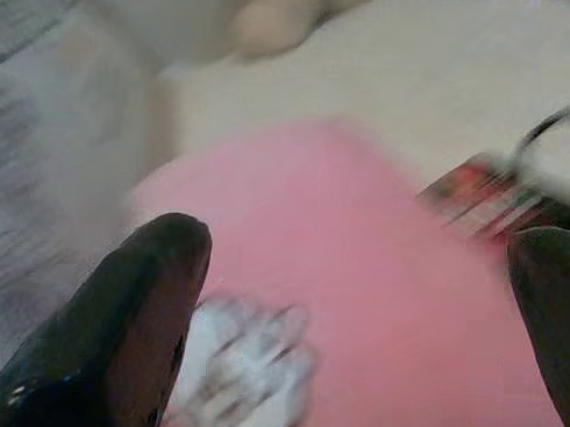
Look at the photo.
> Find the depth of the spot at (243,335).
237 mm
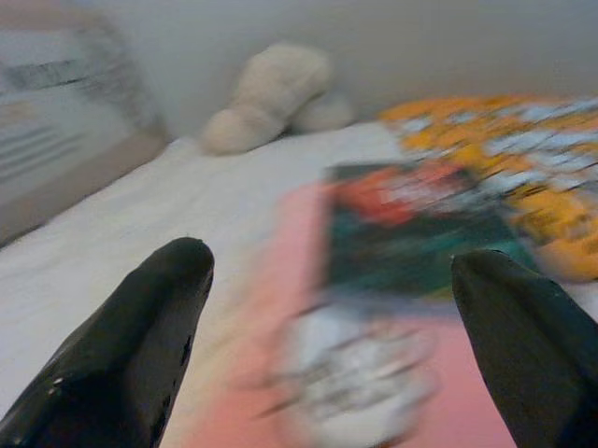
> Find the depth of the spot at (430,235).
261 mm
